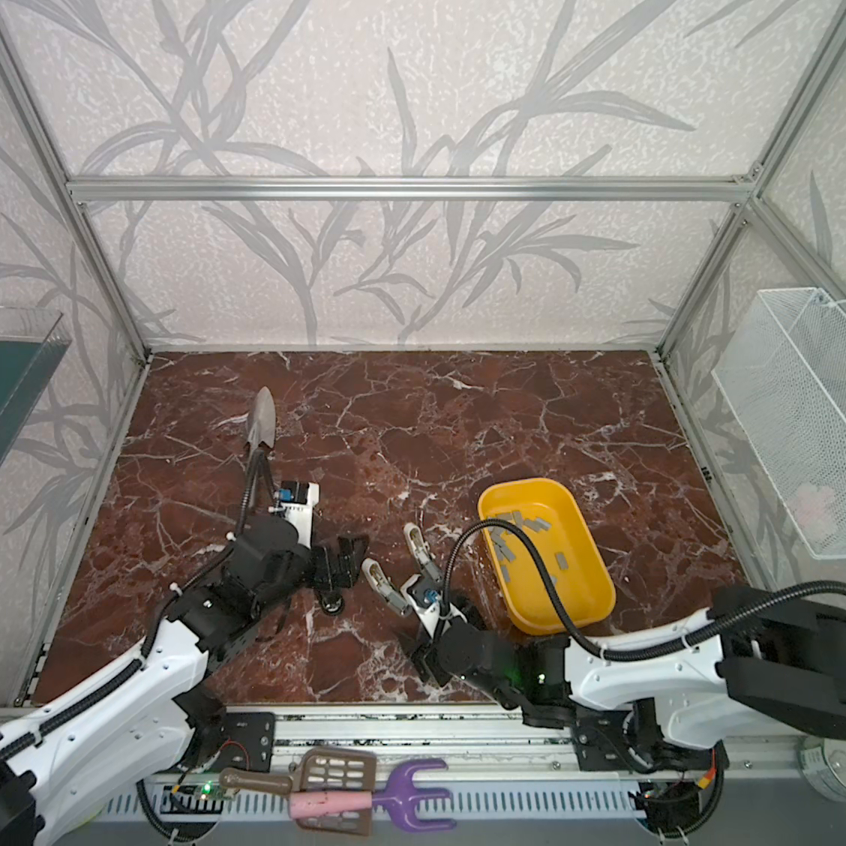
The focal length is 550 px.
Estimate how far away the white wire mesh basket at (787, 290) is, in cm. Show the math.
Opposite edges: (754, 292), (820, 287)
True size ~ 10.0 cm
Size in the image = sqrt((820 - 754)**2 + (292 - 287)**2) = 66 px
Depth = focal length * true size / size in the image = 550 * 10.0 / 66 = 83.3 cm
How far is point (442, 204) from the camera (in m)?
1.015
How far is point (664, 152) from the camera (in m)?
0.944
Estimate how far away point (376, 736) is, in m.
0.769
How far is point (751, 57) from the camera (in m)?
0.829
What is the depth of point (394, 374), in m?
1.197
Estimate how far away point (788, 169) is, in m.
0.914
